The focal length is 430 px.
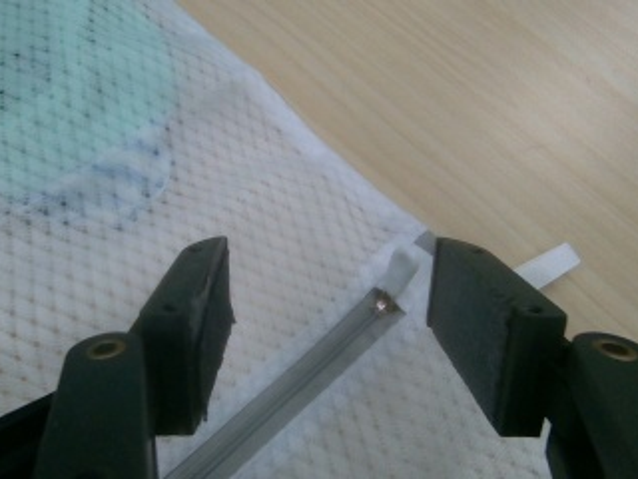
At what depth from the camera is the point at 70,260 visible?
159 mm

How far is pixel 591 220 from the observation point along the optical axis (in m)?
0.197

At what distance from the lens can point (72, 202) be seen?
0.165m

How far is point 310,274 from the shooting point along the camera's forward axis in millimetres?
171

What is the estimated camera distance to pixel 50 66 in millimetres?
170

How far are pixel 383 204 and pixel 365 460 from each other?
9.8cm

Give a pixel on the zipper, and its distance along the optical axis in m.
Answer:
(308, 376), 0.155 m

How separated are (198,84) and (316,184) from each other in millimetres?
70

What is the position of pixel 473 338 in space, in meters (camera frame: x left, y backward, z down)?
(-0.030, -0.086, 0.019)

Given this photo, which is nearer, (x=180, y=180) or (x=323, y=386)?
(x=323, y=386)

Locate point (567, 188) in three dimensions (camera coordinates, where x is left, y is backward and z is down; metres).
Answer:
(-0.112, -0.203, -0.023)

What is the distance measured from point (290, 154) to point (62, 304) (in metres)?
0.110

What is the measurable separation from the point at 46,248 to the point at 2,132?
51 mm

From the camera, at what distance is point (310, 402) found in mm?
151

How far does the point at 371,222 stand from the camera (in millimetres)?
182

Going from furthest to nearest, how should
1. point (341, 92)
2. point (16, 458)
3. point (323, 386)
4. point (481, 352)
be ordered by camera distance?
point (341, 92) > point (323, 386) > point (481, 352) > point (16, 458)

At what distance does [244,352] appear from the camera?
6.15 inches

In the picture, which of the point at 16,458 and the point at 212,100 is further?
the point at 212,100
